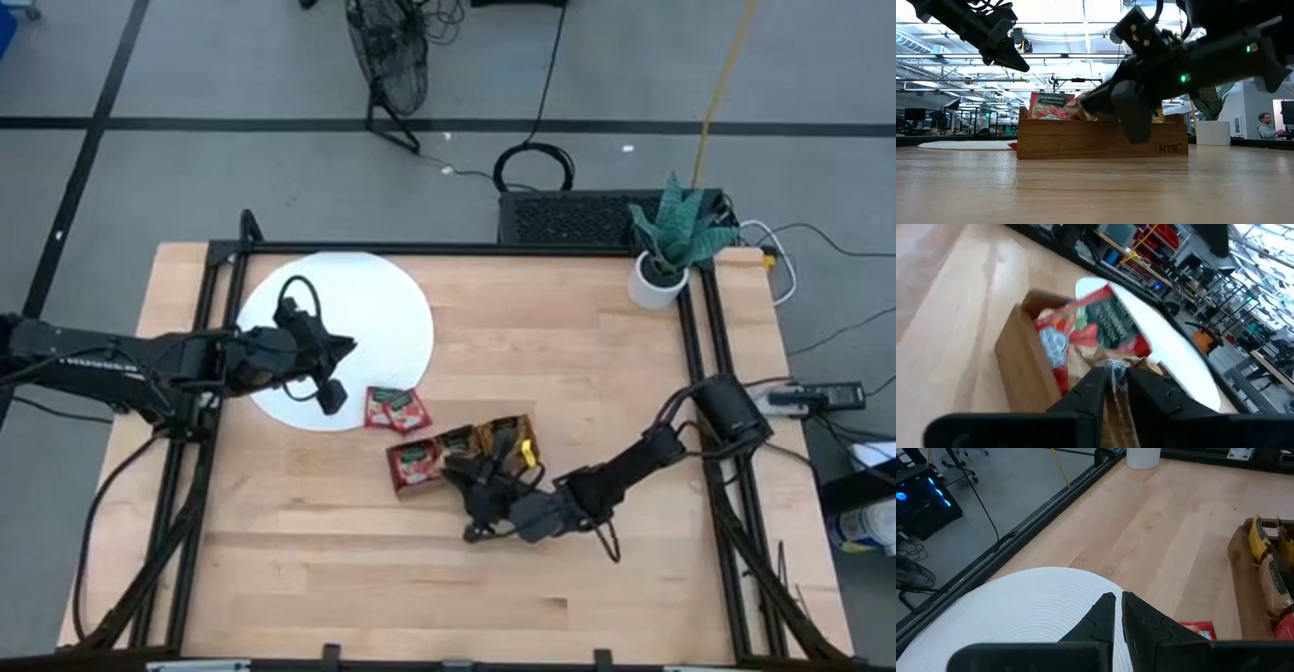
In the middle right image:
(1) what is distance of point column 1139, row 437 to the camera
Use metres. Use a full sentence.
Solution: The camera is separated from point column 1139, row 437 by 0.086m.
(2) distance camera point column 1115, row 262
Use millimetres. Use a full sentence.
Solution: The estimated depth of point column 1115, row 262 from the camera is 3819mm.
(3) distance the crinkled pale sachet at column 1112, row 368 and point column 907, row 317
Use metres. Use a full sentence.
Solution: Point column 907, row 317 lies at a distance from the crinkled pale sachet at column 1112, row 368 of about 0.151m.
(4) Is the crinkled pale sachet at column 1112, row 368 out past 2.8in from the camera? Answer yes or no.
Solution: yes
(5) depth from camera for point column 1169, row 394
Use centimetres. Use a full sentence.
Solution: The depth of point column 1169, row 394 is 7.0cm.
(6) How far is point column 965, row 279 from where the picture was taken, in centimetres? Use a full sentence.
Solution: Seen from the camera, point column 965, row 279 lies at a depth of 20.4cm.
